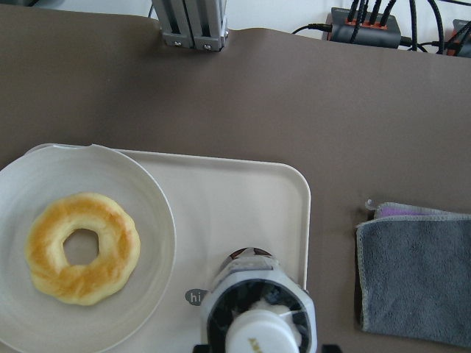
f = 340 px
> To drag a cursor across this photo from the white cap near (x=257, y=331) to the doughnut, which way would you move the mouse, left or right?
left
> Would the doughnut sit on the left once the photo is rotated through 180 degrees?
no
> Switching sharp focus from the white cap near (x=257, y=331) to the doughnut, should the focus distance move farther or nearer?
farther
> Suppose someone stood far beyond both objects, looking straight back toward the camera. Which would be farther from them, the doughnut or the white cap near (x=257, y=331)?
the white cap
